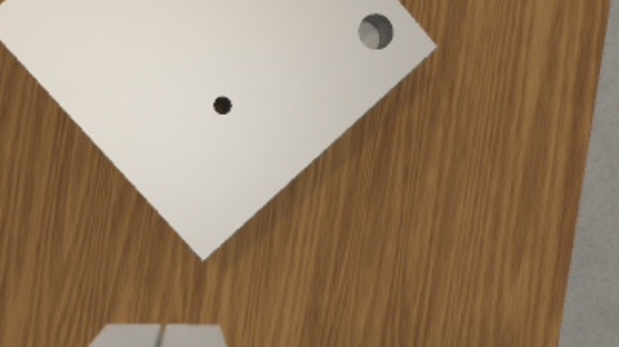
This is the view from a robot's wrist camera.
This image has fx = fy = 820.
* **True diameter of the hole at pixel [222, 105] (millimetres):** 7
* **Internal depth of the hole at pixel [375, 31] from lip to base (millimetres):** 19
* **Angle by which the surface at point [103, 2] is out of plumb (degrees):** 90
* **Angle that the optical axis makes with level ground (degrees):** 79
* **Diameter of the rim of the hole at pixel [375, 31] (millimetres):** 13
